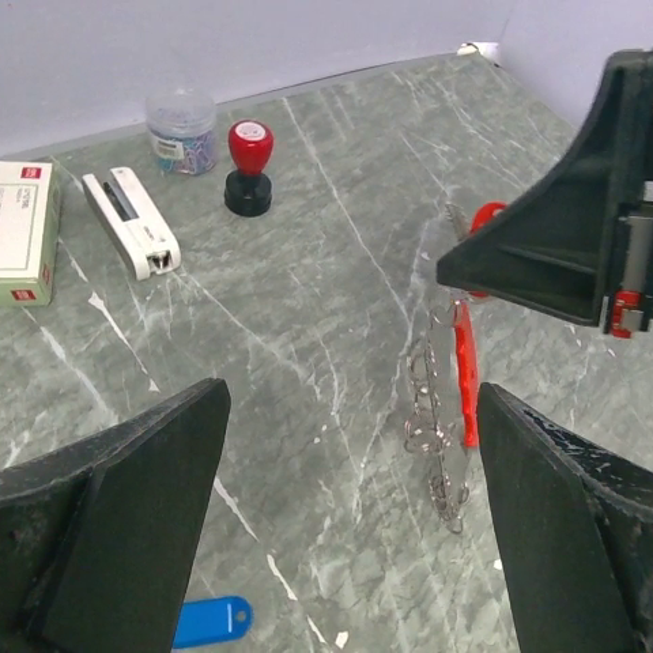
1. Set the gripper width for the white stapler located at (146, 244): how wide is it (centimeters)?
approx. 4.1 centimeters
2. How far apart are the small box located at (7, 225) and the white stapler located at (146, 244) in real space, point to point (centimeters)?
approx. 9.0 centimeters
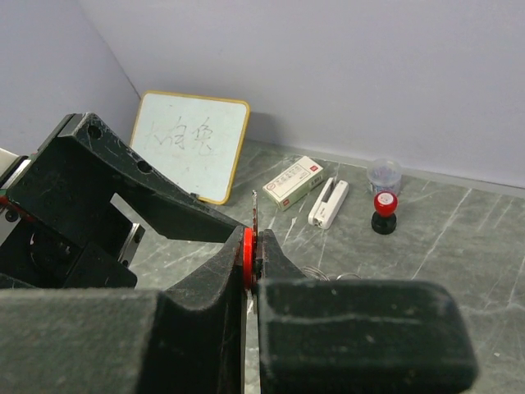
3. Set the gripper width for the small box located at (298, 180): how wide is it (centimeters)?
approx. 6.0 centimeters
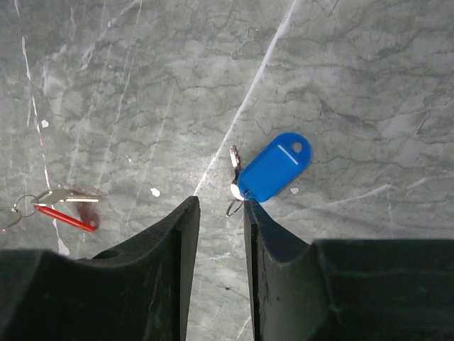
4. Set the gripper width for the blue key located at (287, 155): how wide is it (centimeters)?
approx. 2.2 centimeters
